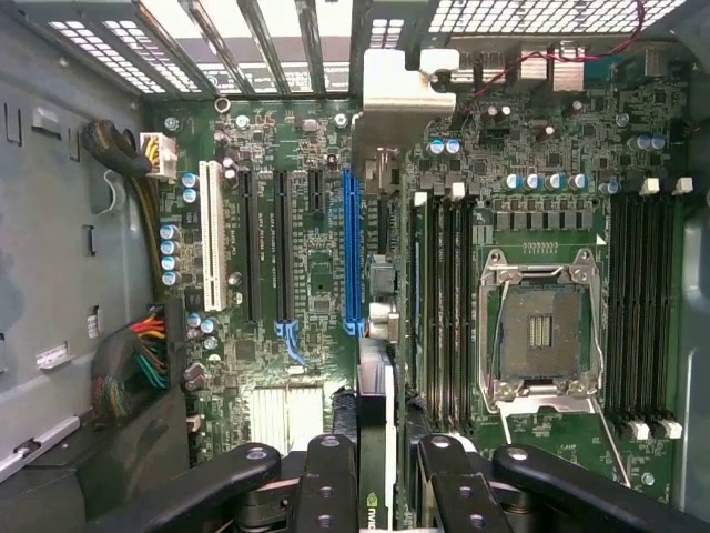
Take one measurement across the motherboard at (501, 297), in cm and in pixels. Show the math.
Actual size: about 30.3 cm
Edge pixels: (187, 316), (678, 287)
Size in pixels = sqrt((678 - 187)^2 + (316 - 287)^2) = 492 px
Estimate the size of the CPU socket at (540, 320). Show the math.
Actual size: about 8.7 cm
Edge pixels: (540, 264), (540, 406)
Size in pixels = 406 - 264 = 142 px
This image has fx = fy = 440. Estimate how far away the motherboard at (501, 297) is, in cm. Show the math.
Depth = focal length * actual size / size in pixels = 440 * 30.3 / 492 = 27.1 cm
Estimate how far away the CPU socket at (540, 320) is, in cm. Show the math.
Depth = focal length * actual size / size in pixels = 440 * 8.7 / 142 = 27.0 cm
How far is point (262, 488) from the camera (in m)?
0.09
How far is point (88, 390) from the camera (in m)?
0.20
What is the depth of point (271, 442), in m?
0.27
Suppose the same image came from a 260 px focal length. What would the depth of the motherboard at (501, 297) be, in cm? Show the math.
Depth = focal length * actual size / size in pixels = 260 * 30.3 / 492 = 16.0 cm
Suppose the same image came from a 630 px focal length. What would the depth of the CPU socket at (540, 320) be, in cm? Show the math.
Depth = focal length * actual size / size in pixels = 630 * 8.7 / 142 = 38.6 cm
